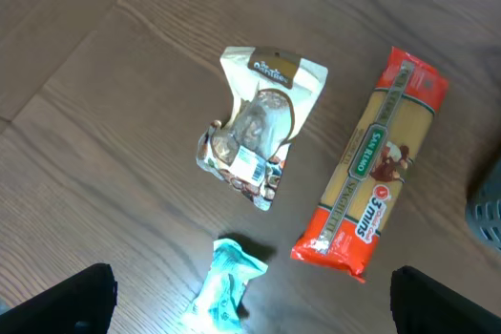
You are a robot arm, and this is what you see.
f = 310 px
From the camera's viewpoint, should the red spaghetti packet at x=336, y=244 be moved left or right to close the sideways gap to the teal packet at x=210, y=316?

left

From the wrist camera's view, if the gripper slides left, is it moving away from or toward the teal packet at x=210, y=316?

toward

